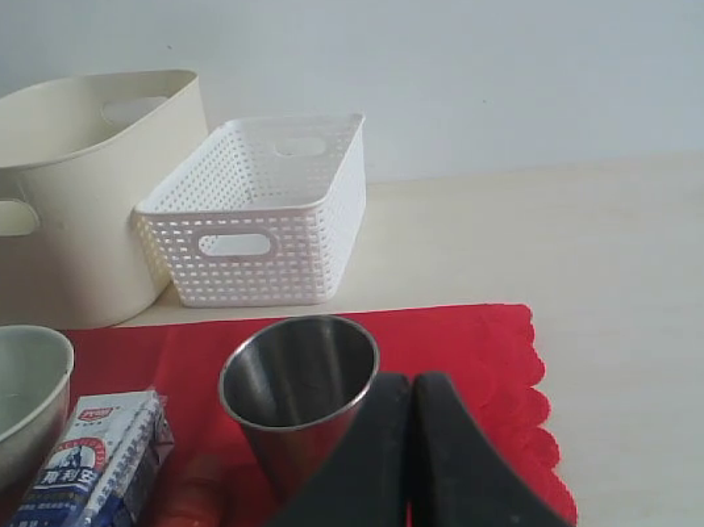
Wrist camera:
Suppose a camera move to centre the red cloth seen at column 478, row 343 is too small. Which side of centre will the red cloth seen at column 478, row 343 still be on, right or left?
right

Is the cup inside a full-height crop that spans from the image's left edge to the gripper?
yes

